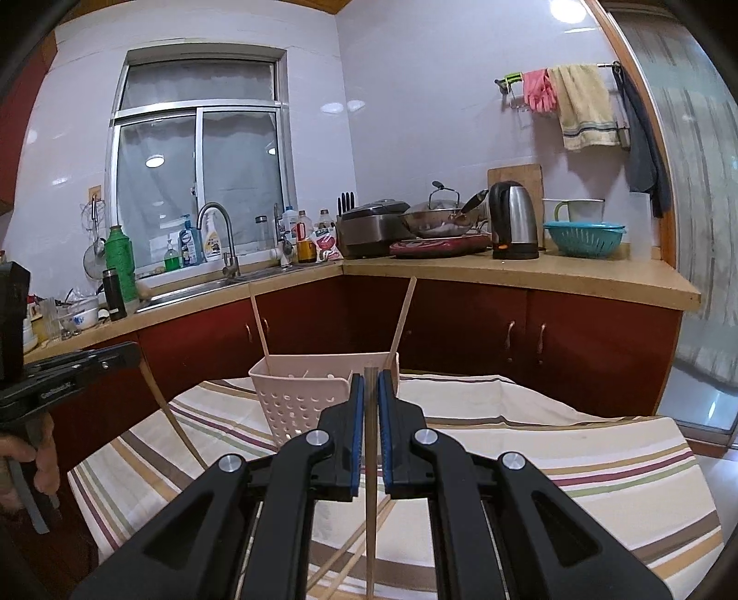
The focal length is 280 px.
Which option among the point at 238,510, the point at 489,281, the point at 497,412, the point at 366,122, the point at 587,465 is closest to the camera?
the point at 238,510

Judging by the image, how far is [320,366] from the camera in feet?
1.222

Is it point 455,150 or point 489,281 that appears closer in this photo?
point 489,281

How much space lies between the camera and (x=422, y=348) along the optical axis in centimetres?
87.5

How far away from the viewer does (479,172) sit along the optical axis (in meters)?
1.103

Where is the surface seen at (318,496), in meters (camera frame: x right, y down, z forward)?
(-0.015, 0.052, 0.067)

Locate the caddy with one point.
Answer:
(295, 397)

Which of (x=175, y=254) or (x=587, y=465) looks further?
(x=175, y=254)

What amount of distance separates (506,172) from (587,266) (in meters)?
0.644

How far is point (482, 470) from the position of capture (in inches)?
2.71

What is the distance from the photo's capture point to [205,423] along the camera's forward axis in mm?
453

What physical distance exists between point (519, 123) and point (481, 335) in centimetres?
93.5

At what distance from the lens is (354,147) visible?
1.685 meters

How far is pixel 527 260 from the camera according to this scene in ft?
2.296

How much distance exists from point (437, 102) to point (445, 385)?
135.2 centimetres

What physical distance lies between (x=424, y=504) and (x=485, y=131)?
4.411 ft

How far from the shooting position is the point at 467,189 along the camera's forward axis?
3.866 ft

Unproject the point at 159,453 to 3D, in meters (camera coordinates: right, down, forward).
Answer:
(-0.374, 0.252, 0.352)
